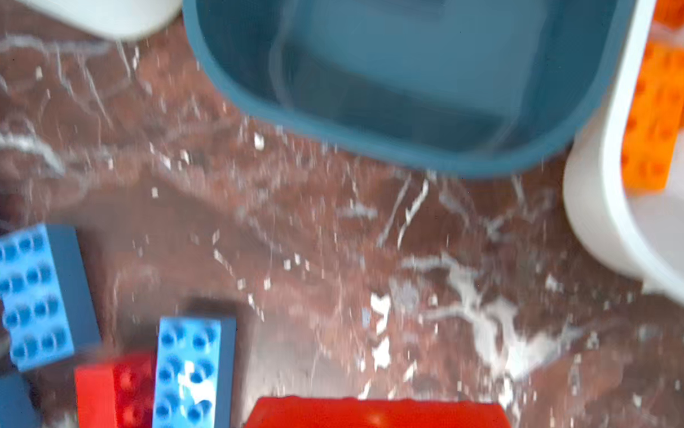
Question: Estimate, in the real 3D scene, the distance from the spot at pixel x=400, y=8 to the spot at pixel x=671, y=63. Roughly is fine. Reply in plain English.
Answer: The 3D distance between the spot at pixel x=400, y=8 and the spot at pixel x=671, y=63 comes to 132 millimeters.

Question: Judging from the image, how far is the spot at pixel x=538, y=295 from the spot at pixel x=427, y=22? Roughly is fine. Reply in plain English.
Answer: From the spot at pixel x=538, y=295 to the spot at pixel x=427, y=22 it is 146 millimeters.

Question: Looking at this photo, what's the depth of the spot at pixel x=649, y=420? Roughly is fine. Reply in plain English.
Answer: The distance from the camera to the spot at pixel x=649, y=420 is 175 millimeters.

